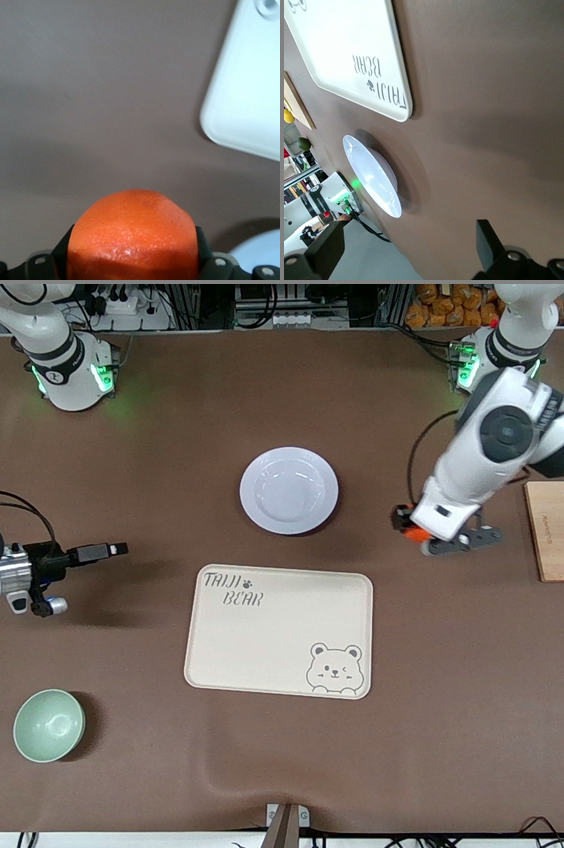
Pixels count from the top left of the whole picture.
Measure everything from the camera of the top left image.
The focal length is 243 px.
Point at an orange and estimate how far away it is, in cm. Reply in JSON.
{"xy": [131, 240], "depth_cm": 11.5}
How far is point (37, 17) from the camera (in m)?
0.276
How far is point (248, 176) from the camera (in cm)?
33.2
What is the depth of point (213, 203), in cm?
34.1
